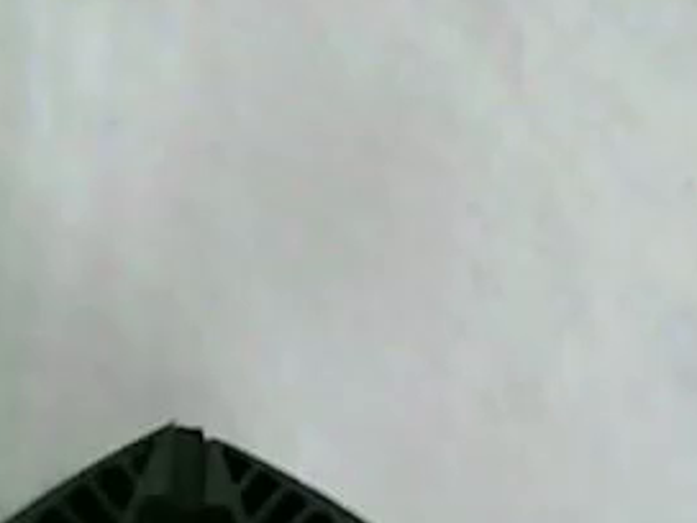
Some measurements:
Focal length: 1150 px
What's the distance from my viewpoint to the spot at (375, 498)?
13.5 cm.
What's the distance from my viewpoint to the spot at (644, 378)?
13.4 cm.
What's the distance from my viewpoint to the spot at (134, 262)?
13.8 cm.
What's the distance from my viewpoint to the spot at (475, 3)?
13.6 cm.
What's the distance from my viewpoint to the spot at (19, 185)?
13.9 cm.
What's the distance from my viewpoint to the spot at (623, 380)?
13.4 cm.
